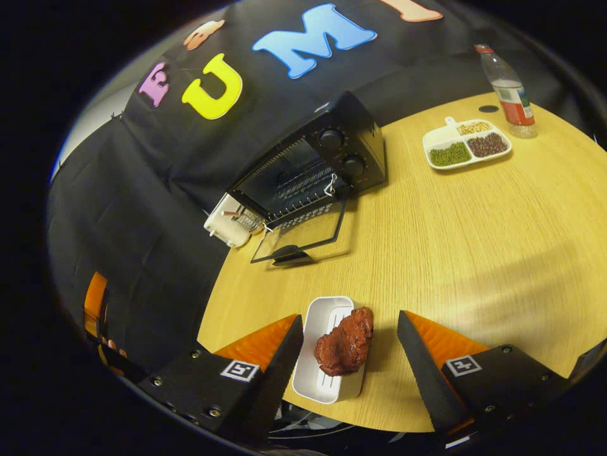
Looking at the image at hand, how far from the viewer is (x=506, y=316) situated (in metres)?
0.094

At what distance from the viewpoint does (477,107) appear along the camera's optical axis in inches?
10.75

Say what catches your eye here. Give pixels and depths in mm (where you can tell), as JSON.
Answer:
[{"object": "plastic bottle", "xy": [507, 92]}, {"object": "wooden table", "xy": [477, 228], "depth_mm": 172}, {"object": "small white tray", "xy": [310, 371], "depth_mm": 197}, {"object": "black electric oven", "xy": [312, 164], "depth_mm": 527}]

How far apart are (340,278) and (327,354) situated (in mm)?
145

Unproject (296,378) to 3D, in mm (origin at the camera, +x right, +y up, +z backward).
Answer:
(-22, -204, -185)

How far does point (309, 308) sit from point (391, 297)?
103mm

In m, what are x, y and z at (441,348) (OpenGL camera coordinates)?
(0.068, -0.072, -0.070)

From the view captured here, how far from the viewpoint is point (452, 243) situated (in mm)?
190

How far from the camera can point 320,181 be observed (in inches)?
18.56

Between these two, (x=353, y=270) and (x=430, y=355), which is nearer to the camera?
(x=430, y=355)

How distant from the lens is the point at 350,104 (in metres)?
0.329

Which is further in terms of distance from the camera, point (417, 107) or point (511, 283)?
point (417, 107)

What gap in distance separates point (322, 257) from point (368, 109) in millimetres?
510

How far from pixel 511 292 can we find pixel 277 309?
366 millimetres

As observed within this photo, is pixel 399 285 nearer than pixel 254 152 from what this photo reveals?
Yes

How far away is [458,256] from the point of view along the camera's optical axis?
6.85 inches

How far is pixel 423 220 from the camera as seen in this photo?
24.3 centimetres

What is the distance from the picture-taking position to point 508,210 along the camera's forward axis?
14.5cm
